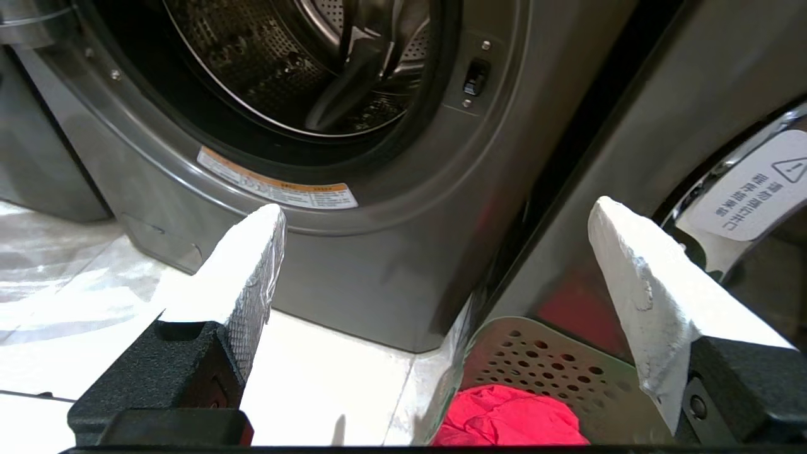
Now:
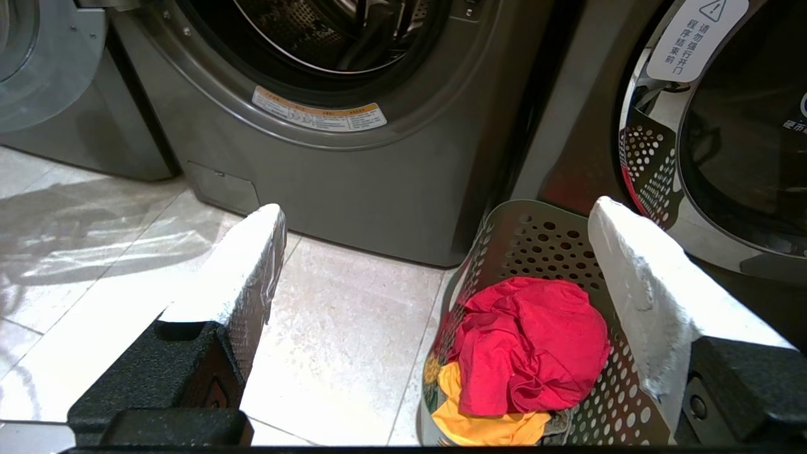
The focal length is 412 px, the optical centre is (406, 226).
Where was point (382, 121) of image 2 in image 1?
[352, 203]
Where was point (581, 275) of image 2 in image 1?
[572, 397]
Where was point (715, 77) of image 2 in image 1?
[775, 237]
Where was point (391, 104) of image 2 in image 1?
[365, 187]
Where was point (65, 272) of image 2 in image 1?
out of view
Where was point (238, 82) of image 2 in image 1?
[179, 140]
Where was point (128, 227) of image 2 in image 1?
[46, 279]
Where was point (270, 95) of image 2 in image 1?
[218, 158]
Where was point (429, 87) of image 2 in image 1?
[411, 176]
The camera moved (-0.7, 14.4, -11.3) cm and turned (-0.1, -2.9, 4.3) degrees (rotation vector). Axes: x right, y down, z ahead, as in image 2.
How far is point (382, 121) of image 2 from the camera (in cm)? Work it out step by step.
In image 1: (352, 203)
Lens distortion: small
Corrected for the turn = (352, 203) rotated by (0.1, 2.9, -4.3) degrees = (371, 206)
Disparity in y = 206 - 121 = 85 px
Pixels from centre = 206 - 226 = -20 px
Depth = (focal length * move down - pixels from centre * move ahead) / disparity = (412 * 14.4 - (-20) * (-11.3)) / 85 = (5932.8 - 226) / 85 = 5706.8 / 85 = 67.1 cm
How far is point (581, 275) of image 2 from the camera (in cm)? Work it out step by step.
In image 1: (572, 397)
Lens distortion: small
Corrected for the turn = (572, 397) rotated by (0.1, 2.9, -4.3) degrees = (609, 386)
Disparity in y = 386 - 275 = 111 px
Pixels from centre = 386 - 226 = 160 px
Depth = (focal length * move down - pixels from centre * move ahead) / disparity = (412 * 14.4 - 160 * (-11.3)) / 111 = (5932.8 - (-1808)) / 111 = 7740.8 / 111 = 69.7 cm
